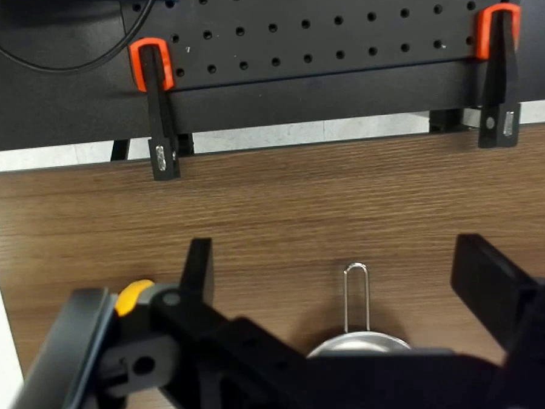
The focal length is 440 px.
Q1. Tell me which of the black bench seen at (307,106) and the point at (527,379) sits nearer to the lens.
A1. The point at (527,379).

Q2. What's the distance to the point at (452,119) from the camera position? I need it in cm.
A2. 39.3 centimeters.

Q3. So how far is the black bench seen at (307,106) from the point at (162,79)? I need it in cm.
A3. 11.6 centimeters.

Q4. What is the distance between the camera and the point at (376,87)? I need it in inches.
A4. 14.1 inches.

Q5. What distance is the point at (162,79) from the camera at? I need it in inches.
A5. 13.4 inches.

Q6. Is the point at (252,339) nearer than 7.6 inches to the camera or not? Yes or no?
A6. Yes.

